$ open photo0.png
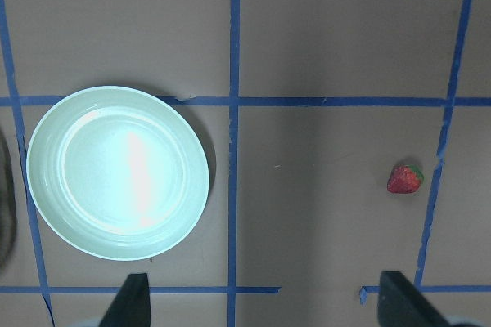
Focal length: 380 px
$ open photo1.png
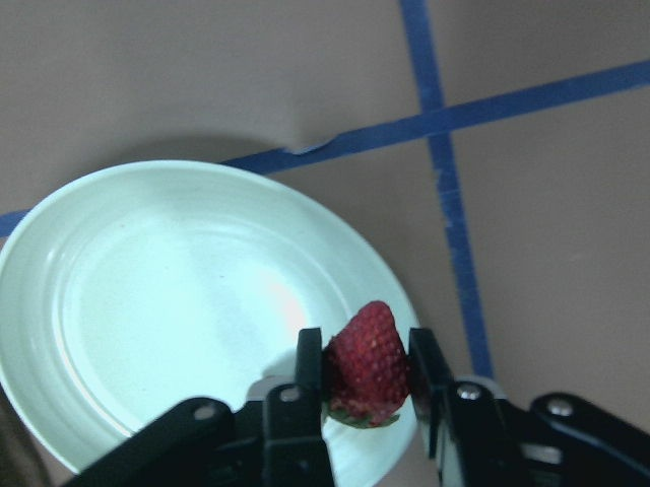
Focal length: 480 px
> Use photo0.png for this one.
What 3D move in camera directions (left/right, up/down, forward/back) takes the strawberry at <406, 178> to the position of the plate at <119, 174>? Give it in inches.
left by 12.6 inches, up by 0.2 inches, forward by 0.7 inches
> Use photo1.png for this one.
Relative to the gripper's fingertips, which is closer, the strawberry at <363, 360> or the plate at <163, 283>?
the strawberry
